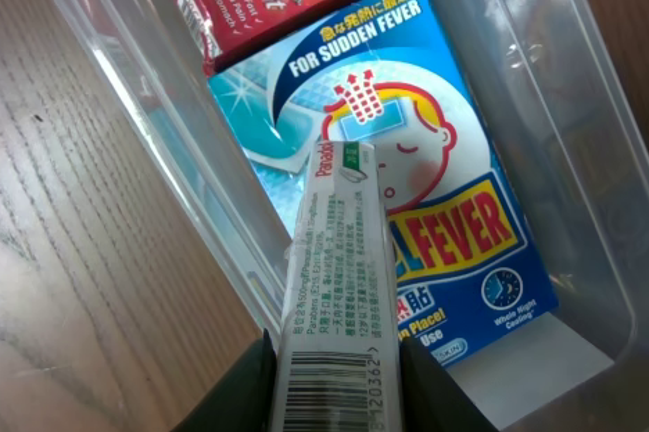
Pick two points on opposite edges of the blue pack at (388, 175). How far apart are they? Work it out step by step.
Actual size ≈ 16.9 cm
Edges: (311, 26), (477, 349)
Size in the image = √((477 − 311)² + (349 − 26)²) = 363 px
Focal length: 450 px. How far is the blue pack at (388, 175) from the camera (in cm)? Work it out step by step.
Depth = focal length × actual size ÷ size in the image = 450 × 16.9 ÷ 363 = 21.0 cm
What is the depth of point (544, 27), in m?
0.231
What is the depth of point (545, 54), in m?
0.234
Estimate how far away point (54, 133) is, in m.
0.215
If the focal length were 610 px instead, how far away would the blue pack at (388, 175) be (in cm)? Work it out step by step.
Depth = focal length × actual size ÷ size in the image = 610 × 16.9 ÷ 363 = 28.4 cm
